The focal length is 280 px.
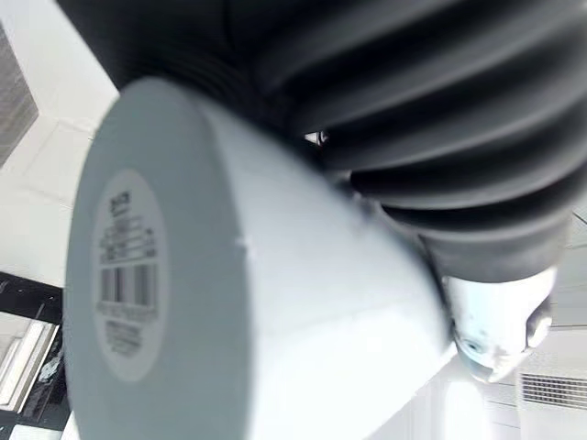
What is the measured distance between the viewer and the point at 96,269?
0.080 m

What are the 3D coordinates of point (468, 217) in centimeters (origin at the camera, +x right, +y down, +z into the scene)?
(3.8, -0.2, 6.4)

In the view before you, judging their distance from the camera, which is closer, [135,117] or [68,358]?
[135,117]

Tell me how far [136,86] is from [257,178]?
0.137ft

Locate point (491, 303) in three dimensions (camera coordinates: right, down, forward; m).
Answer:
(0.055, 0.022, 0.080)

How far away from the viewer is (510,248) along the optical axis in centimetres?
6.6

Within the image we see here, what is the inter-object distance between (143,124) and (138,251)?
0.101 feet

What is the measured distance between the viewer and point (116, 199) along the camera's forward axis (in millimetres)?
75

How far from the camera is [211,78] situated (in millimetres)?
61

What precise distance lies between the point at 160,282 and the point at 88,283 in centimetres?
3.8

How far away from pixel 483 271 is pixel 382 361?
0.116 feet

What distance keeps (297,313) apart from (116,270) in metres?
0.053

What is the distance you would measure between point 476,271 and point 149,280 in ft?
0.271

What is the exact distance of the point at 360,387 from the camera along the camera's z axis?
6.5 cm

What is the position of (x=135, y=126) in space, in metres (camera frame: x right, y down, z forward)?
(-0.042, -0.025, 0.069)

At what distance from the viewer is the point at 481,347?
0.095 meters

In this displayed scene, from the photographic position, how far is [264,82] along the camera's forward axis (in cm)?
6.0

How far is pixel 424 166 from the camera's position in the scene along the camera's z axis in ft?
0.198

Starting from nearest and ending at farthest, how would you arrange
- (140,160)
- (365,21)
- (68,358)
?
(365,21), (140,160), (68,358)

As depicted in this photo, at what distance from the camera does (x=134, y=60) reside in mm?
63

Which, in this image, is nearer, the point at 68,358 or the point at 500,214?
the point at 500,214

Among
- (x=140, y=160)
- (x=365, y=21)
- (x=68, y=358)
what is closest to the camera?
(x=365, y=21)

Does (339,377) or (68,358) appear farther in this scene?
(68,358)
